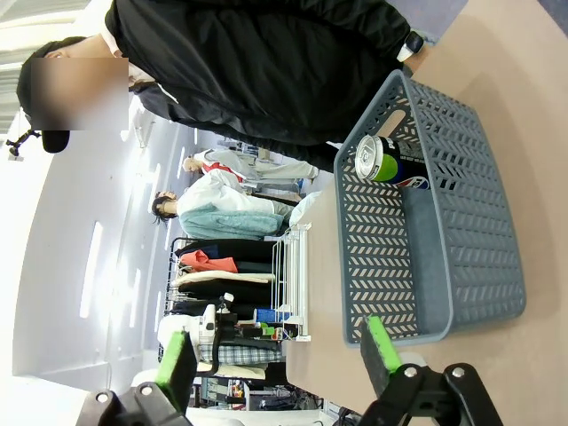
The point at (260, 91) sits 662 millimeters from the camera.
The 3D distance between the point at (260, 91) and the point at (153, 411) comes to 672 millimeters.
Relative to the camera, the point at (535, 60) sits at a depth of 282 millimeters.
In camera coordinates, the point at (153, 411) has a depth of 84 millimeters.
